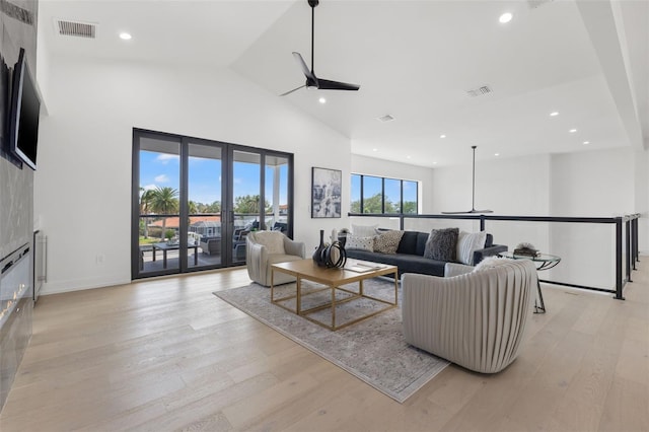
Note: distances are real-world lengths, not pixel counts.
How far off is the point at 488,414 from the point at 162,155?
17.5 ft

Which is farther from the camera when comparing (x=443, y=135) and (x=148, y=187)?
(x=443, y=135)

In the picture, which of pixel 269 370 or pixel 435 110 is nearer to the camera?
pixel 269 370

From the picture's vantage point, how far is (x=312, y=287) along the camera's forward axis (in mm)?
4164

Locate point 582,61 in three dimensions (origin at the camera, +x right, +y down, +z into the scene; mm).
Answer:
(3442, -2063, 4012)

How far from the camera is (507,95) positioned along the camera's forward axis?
500 cm

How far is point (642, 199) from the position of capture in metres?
7.72

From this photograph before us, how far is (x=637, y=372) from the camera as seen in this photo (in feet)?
6.84

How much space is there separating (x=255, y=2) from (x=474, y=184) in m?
9.34

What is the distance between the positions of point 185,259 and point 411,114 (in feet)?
16.6

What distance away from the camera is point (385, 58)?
4480mm

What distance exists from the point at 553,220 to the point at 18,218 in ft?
19.0

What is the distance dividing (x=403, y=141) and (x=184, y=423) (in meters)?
7.48

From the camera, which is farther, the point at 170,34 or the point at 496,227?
the point at 496,227

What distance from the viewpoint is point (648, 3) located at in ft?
9.54

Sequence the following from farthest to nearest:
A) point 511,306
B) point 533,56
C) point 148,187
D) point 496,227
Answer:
point 496,227 → point 148,187 → point 533,56 → point 511,306

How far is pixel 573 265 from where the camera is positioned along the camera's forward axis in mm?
5453

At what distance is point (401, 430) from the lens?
1.54 meters

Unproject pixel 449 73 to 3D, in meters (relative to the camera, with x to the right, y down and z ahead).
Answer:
(1.89, -2.16, 4.55)

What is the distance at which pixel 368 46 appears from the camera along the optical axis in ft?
14.0

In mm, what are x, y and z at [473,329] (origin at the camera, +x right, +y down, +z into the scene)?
(1004, 764, 2033)

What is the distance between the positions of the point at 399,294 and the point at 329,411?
2460 millimetres

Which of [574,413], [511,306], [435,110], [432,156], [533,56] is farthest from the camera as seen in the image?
[432,156]
